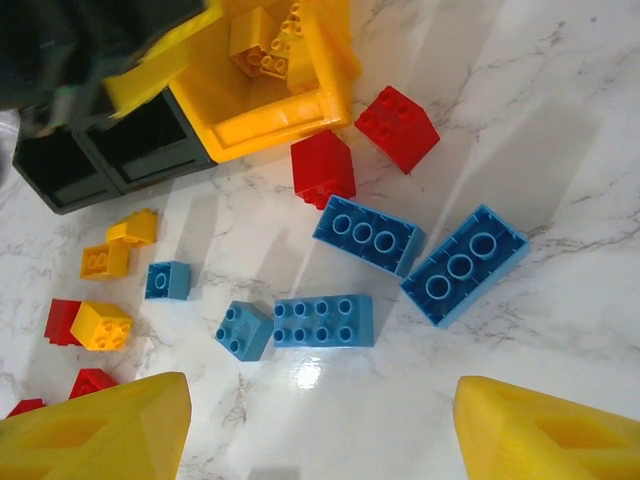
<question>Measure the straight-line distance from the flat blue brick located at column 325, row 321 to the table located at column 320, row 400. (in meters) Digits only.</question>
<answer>0.055</answer>
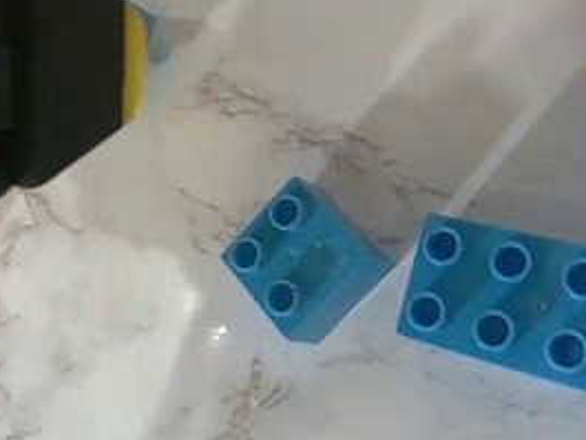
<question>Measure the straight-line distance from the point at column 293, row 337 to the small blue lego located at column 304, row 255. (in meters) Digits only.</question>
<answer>0.022</answer>
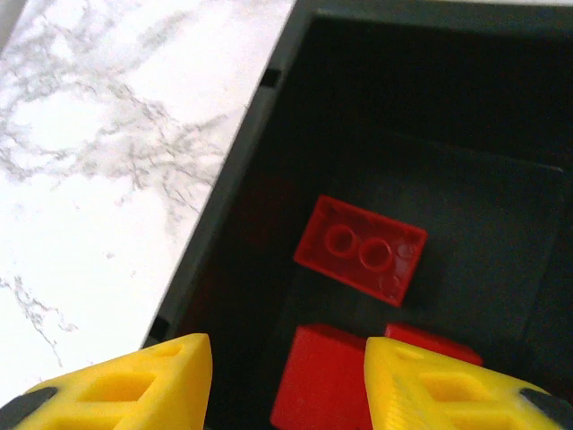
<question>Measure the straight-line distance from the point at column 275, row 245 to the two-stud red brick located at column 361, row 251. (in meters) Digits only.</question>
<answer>0.036</answer>
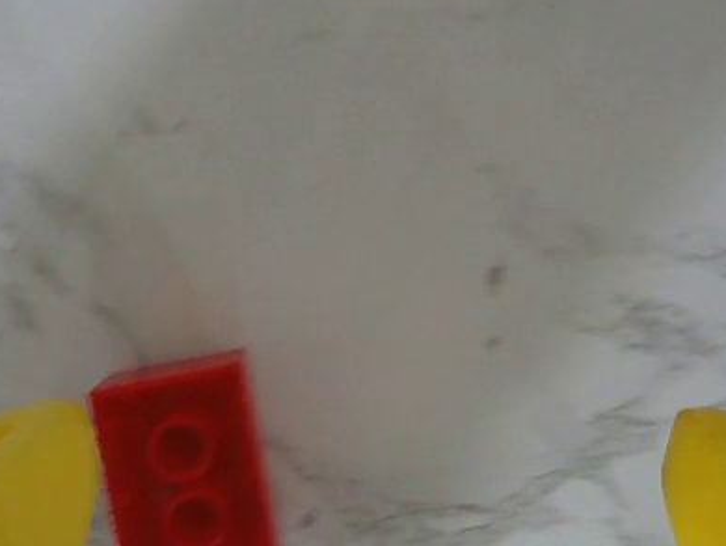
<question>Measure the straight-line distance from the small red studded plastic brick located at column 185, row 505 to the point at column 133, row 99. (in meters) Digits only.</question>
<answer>0.092</answer>
